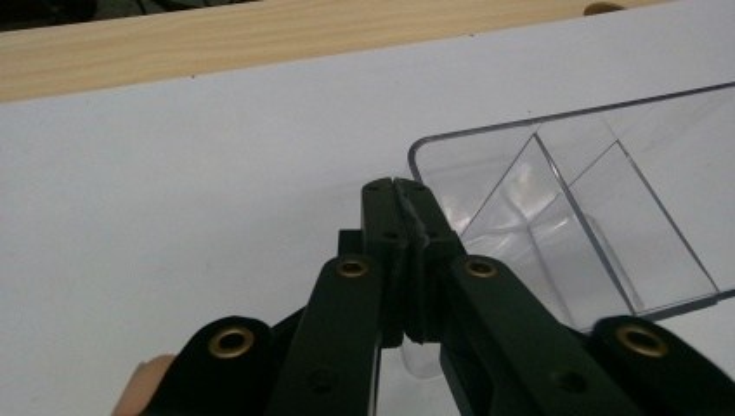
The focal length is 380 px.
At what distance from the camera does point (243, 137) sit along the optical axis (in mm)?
226

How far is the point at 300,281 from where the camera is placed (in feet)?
0.62

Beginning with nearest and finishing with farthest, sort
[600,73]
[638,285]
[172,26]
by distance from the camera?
[638,285]
[600,73]
[172,26]

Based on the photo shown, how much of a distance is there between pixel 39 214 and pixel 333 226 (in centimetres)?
15.7

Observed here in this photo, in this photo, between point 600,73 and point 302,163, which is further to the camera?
point 600,73

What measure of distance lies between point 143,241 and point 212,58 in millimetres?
154

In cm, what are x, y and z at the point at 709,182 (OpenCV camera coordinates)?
(20.7, -1.5, 22.4)

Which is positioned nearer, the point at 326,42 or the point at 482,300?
the point at 482,300

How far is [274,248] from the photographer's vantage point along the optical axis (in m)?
0.20

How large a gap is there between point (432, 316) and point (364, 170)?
144mm

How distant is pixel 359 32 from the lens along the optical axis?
0.30 metres

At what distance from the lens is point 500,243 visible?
20.3 centimetres

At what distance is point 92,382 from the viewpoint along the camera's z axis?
6.45 inches

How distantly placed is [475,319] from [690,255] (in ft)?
0.69

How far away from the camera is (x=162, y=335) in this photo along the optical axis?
0.17 m

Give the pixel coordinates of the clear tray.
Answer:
[557,208]

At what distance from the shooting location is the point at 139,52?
278mm

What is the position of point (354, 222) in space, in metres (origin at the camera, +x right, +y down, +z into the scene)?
(-0.006, 0.008, 0.204)
